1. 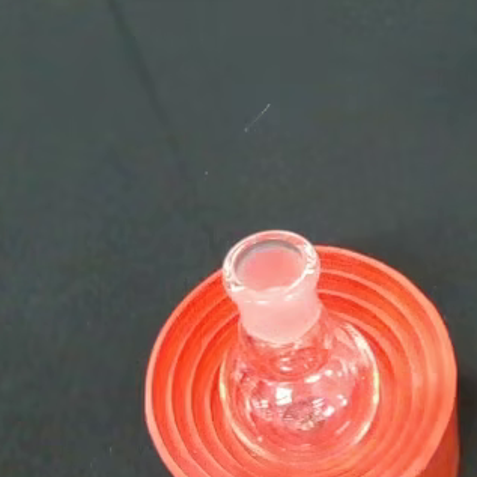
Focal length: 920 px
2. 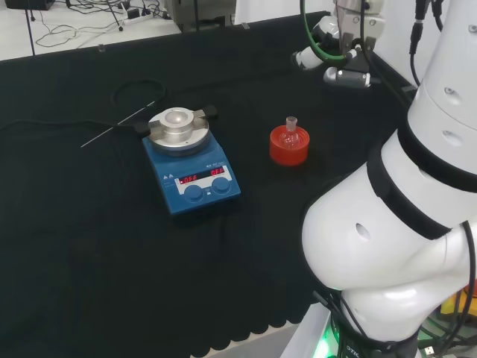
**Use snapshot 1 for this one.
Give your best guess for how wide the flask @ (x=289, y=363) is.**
0.041 m

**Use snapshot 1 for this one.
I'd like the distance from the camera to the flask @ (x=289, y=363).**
0.264 m

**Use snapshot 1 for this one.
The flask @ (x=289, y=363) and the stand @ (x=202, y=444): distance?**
0.041 m

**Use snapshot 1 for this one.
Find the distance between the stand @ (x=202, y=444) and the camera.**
0.281 m

